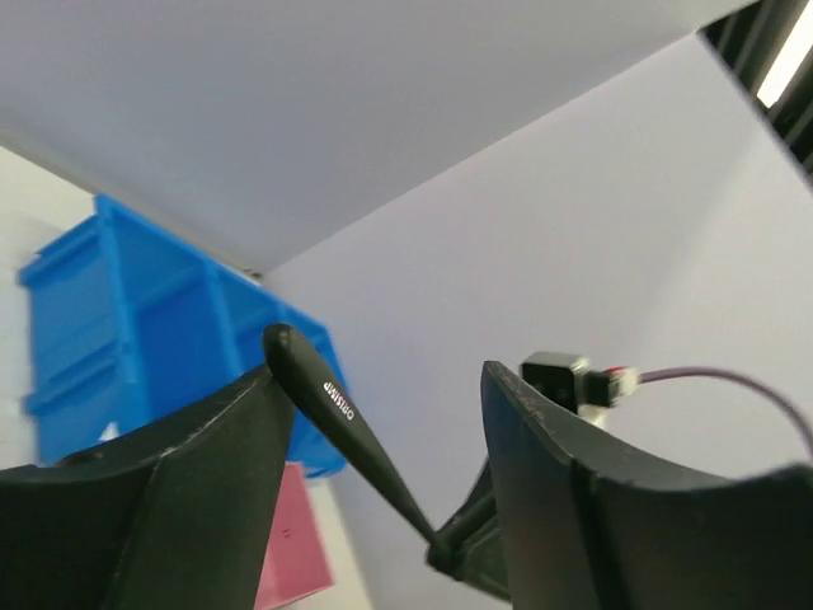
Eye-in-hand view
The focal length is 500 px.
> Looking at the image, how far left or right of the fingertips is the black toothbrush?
left by 2.0 cm
